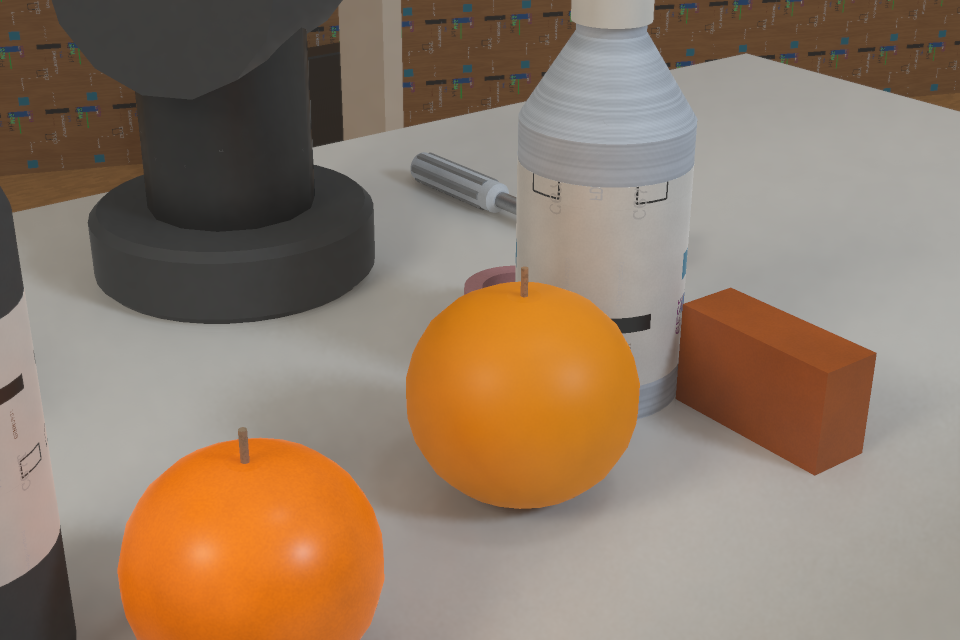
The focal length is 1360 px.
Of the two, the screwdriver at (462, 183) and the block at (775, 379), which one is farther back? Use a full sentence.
Of the screwdriver at (462, 183) and the block at (775, 379), the one farther from the camera is the screwdriver.
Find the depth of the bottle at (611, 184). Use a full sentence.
The z-distance from the camera to the bottle at (611, 184) is 488 mm.
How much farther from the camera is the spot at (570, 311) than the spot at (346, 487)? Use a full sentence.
The additional distance from the camera to the spot at (570, 311), beyond the spot at (346, 487), is 73 mm.
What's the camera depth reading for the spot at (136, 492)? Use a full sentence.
The depth of the spot at (136, 492) is 484 mm.
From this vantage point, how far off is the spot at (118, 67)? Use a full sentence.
The camera is separated from the spot at (118, 67) by 574 mm.
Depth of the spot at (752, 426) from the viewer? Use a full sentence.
The camera depth at the spot at (752, 426) is 516 mm.
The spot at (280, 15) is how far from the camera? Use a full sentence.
The depth of the spot at (280, 15) is 560 mm.
